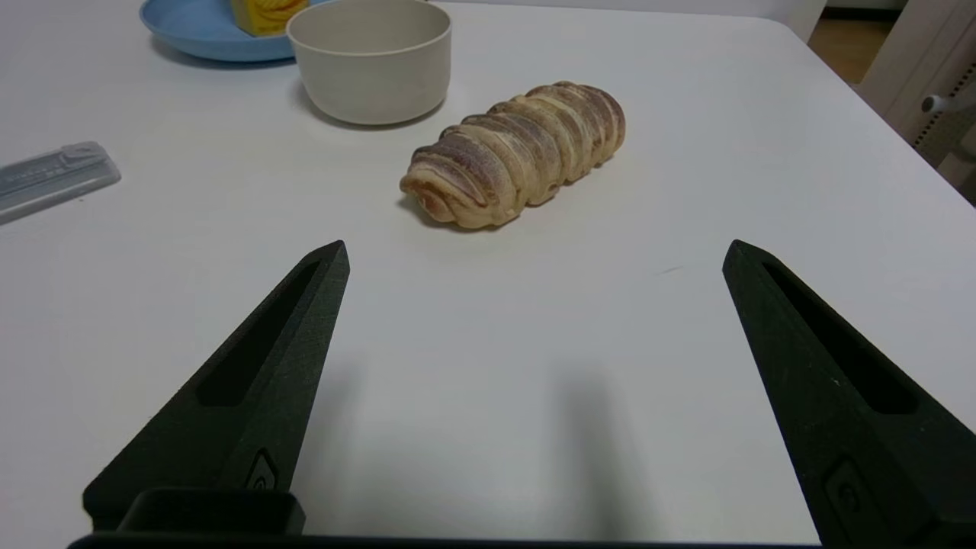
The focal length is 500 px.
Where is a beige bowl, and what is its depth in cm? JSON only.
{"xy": [370, 75], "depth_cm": 31.5}
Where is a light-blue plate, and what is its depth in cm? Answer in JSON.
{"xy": [204, 25], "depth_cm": 47.7}
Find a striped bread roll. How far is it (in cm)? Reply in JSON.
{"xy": [503, 158], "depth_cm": 26.0}
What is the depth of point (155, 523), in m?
0.05
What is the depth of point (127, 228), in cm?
27.3
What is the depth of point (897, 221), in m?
0.30
